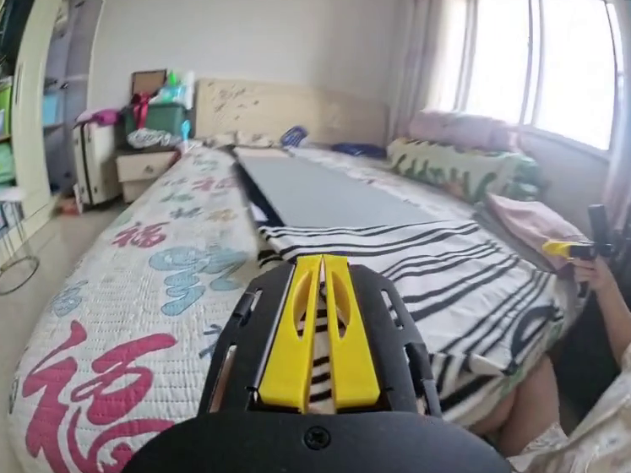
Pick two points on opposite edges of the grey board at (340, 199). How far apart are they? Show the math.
Real size ≈ 78.0 cm
Opposite edges: (255, 185), (433, 216)
Apparent size = √((433 - 255)² + (216 - 185)²) = 181 px
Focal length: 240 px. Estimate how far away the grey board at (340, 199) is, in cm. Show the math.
Depth = focal length × real size / apparent size = 240 × 78.0 / 181 = 103.4 cm
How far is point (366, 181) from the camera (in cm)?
141.8
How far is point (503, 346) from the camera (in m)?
0.351
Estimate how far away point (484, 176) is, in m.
1.303
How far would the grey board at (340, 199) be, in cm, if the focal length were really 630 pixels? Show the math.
Depth = focal length × real size / apparent size = 630 × 78.0 / 181 = 271.5 cm
